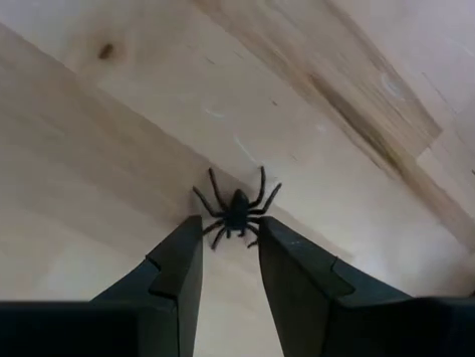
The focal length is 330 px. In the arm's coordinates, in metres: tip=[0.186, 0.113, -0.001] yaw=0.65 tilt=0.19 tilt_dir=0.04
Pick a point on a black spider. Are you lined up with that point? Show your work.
Black spider: pixel (237, 213)
Spot straight below the gripper: (235, 227)
Gap right in the picture ≈ 0.001 m
Gap up in the picture ≈ 0.004 m
Picture right, in the arm's axes = (cos(yaw), sin(yaw)) = (cos(0.65), sin(0.65)) = (0.796, 0.605)
Picture up, in the arm's axes = (-sin(yaw), cos(yaw)) = (-0.605, 0.796)
Move = gap right · picture right + gap up · picture up = 0.001 · (0.796, 0.605) + 0.004 · (-0.605, 0.796) = (-0.002, 0.004) m
Target = tip + move = (0.186, 0.113) + (-0.002, 0.004) = (0.184, 0.117) m
Distance to move = √((-0.002)² + 0.004²) = 0.004 m
Lined up (within 0.02 m)? 0.004 < 0.02, so yes
